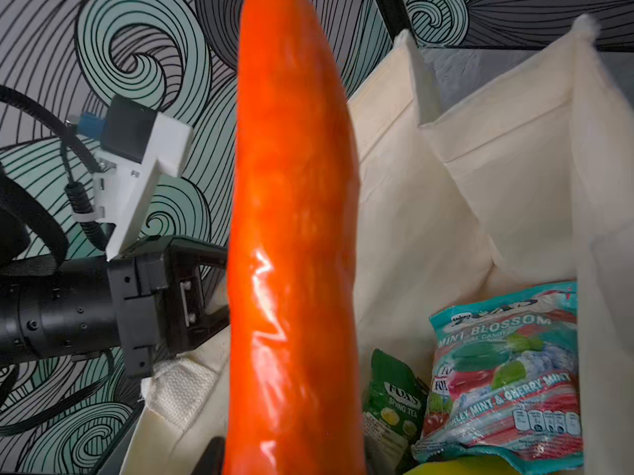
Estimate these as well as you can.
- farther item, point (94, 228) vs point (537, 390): point (537, 390)
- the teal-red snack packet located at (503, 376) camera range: 0.252 metres
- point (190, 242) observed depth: 0.222 metres
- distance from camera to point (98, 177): 0.195 metres
